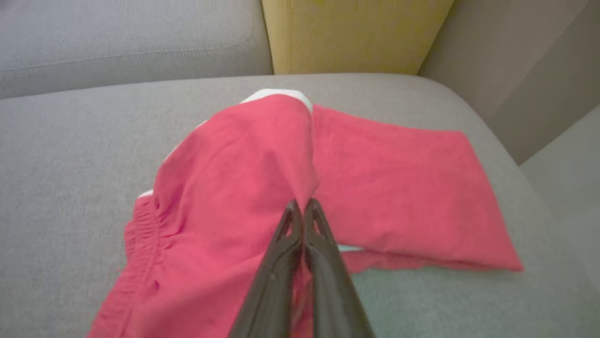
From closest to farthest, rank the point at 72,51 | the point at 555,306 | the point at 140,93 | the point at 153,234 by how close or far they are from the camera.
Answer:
the point at 153,234
the point at 555,306
the point at 140,93
the point at 72,51

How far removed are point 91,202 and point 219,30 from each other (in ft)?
1.354

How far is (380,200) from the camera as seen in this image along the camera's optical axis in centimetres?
19.2

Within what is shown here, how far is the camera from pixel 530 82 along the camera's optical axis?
1.025 ft

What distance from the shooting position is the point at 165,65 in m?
0.422

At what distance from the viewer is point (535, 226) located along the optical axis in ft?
0.732

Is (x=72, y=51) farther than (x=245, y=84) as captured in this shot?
Yes

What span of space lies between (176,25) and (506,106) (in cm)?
60.1

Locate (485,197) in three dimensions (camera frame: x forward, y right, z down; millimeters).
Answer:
(214, 175, 9)

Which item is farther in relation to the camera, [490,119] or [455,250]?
[490,119]

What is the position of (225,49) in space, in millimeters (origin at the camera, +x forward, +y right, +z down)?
(442, -145, -269)

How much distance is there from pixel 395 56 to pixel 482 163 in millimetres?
273

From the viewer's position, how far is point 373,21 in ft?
1.203

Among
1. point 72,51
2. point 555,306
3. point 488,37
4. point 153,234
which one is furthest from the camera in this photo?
point 72,51

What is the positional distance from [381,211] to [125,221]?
21.5cm

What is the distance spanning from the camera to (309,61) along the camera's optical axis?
0.420 metres

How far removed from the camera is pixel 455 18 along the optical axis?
385mm

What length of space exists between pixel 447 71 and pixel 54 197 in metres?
0.594

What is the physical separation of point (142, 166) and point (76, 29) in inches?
16.98

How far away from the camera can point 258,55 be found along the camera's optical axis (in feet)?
1.558

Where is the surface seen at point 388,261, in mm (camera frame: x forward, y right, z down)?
(184, 71, 58)

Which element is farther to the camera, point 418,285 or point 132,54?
point 132,54

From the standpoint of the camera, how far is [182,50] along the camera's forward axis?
420mm
